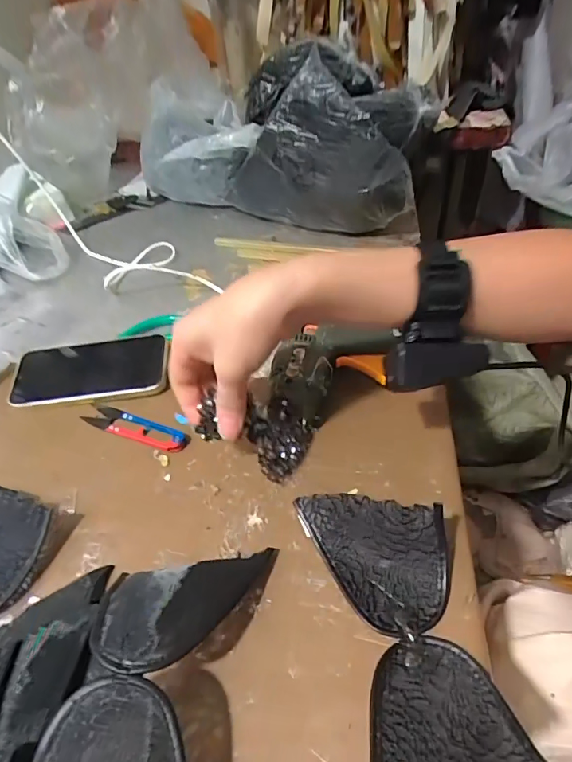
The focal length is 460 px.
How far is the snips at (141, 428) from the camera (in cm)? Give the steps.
Edge pixels: (81, 416), (180, 451)
True size ≈ 9.8 cm
Size in the image = √((180 - 81)² + (451 - 416)²) = 105 px
Depth = focal length × true size / size in the image = 460 × 9.8 / 105 = 42.9 cm
